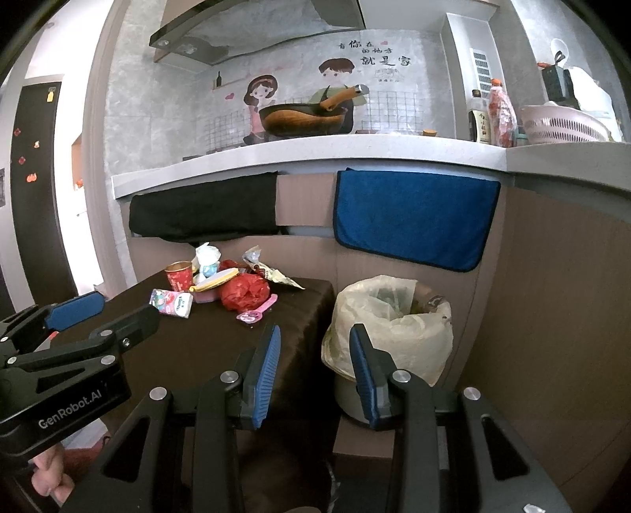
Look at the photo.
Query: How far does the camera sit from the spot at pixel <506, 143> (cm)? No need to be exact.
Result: 48 cm
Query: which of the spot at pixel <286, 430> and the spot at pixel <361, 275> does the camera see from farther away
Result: The spot at pixel <361, 275>
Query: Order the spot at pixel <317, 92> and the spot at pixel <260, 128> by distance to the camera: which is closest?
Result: The spot at pixel <317, 92>
